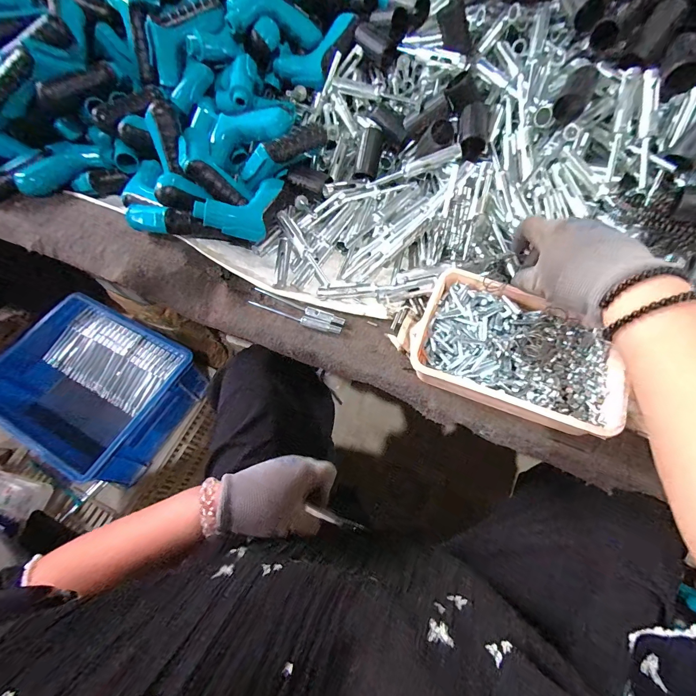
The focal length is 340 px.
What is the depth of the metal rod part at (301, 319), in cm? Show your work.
Edges: (249, 304), (344, 324)
Actual size ≈ 11.9 cm
Apparent size = √((344 − 249)² + (324 − 304)²) = 97 px
Distance = focal length × actual size ÷ apparent size = 340 × 11.9 ÷ 97 = 41.7 cm
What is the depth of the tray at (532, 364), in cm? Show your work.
Edges: (413, 328), (628, 405)
Actual size ≈ 24.7 cm
Apparent size = √((628 − 413)² + (405 − 328)²) = 228 px
Distance = focal length × actual size ÷ apparent size = 340 × 24.7 ÷ 228 = 36.8 cm
